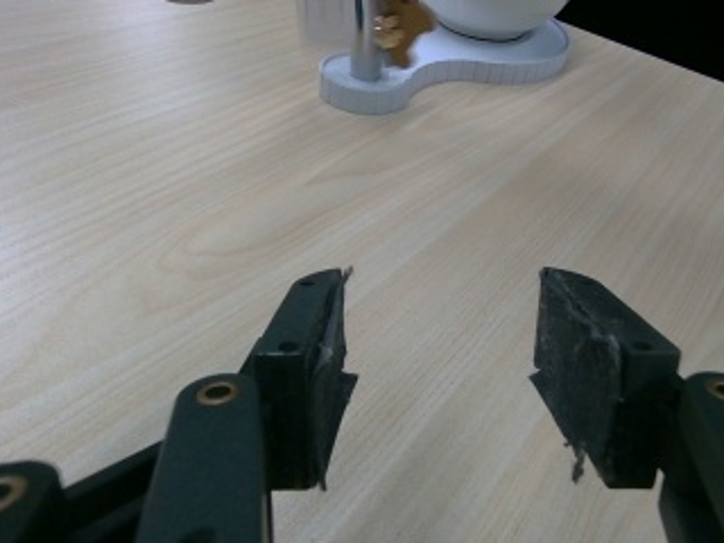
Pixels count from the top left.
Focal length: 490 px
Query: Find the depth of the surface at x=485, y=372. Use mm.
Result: 178 millimeters.
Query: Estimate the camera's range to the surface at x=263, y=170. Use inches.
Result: 9.9 inches.
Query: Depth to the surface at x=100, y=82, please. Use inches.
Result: 11.8 inches.
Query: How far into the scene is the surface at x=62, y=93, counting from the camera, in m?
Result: 0.288 meters.
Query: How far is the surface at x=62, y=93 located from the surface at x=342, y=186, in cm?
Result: 17.2 centimeters.
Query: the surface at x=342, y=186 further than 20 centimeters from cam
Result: Yes.
